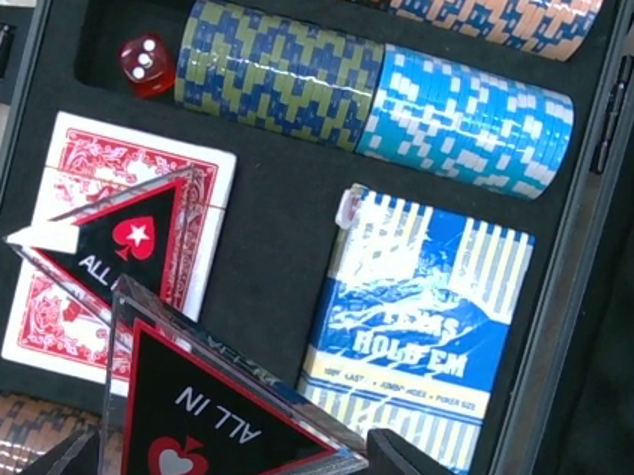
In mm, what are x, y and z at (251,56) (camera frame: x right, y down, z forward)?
(-23, -60, 219)

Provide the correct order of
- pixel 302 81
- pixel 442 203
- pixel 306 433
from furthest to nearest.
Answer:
pixel 442 203 → pixel 302 81 → pixel 306 433

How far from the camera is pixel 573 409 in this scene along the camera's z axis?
25.0cm

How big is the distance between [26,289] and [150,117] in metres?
0.076

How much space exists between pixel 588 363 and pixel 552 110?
0.095 metres

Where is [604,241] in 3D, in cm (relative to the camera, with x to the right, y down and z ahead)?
(10.4, 0.2, 25.0)

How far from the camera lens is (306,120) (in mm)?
228

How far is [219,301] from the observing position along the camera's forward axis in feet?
0.764

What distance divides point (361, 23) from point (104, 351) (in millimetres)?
149

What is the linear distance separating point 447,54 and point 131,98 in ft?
0.377

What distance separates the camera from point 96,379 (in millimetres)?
222

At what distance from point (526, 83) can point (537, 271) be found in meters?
0.068

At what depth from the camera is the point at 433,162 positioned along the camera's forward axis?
235mm

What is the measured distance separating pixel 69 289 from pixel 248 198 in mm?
71

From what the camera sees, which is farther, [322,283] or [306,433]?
[322,283]

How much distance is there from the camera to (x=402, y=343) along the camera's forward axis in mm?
231

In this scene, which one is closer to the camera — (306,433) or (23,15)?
(306,433)

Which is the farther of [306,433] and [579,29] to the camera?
[579,29]

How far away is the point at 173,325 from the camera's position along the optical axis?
0.140 m

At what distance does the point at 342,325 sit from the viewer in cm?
22.9

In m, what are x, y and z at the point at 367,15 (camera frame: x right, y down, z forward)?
(0.017, -0.079, 0.241)

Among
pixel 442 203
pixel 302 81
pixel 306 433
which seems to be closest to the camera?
pixel 306 433

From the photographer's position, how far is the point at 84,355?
222 mm
